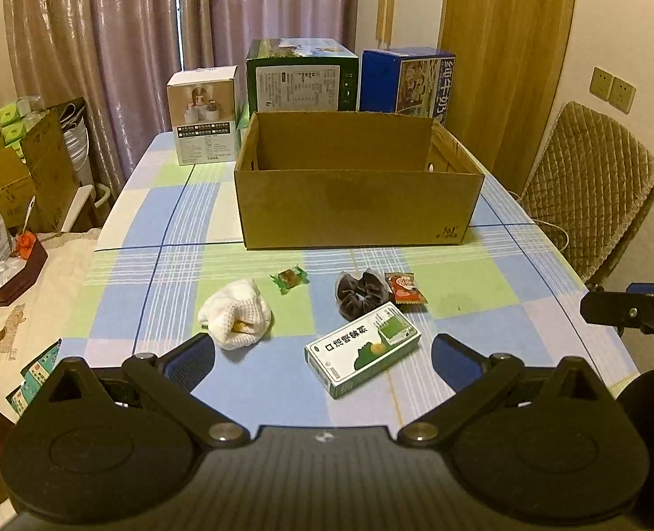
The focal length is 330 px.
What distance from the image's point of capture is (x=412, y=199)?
43.3 centimetres

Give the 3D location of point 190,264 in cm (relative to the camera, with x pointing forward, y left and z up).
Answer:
(45.2, 19.6, 0.1)

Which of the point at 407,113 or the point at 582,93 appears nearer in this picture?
the point at 407,113

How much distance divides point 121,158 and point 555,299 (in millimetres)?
1923

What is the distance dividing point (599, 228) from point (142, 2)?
1.97 meters

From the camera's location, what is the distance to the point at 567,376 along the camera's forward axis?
0.07 m

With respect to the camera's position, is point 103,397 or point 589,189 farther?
point 589,189

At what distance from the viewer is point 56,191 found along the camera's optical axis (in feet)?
3.14

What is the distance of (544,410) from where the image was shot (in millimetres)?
58

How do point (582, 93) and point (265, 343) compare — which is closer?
point (265, 343)

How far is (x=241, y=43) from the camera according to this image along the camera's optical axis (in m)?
1.27

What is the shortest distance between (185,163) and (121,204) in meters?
0.17

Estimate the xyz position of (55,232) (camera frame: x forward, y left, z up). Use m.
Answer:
(0.929, 1.009, 0.116)

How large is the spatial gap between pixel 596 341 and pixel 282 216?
1.646 ft

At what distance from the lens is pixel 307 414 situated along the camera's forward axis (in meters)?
0.31

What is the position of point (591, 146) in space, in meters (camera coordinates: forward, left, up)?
(0.711, -0.790, 0.346)

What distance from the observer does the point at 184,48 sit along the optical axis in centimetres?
118.5

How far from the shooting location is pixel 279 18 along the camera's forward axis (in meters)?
1.19

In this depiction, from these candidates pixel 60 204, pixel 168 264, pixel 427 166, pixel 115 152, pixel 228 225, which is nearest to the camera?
pixel 168 264

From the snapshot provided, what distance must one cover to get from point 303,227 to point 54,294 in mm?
787

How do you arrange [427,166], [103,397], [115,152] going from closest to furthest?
[103,397] < [427,166] < [115,152]

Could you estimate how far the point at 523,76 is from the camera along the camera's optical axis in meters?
0.79

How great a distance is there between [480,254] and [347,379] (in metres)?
0.32
